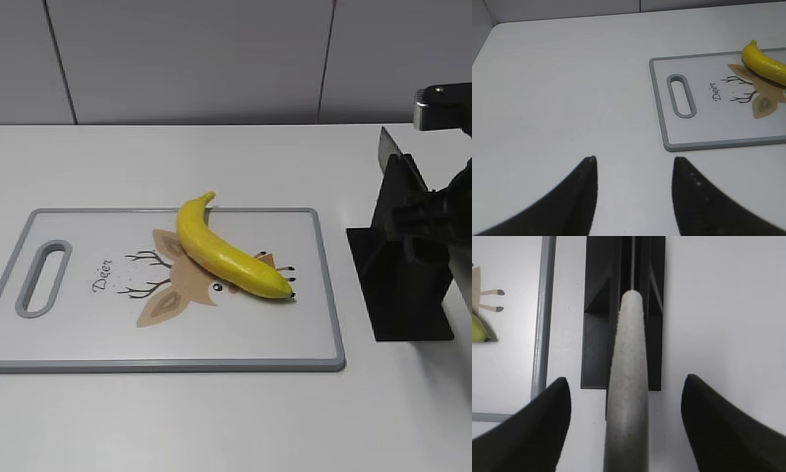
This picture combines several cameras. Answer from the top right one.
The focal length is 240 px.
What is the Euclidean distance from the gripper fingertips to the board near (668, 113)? approx. 0.311 metres
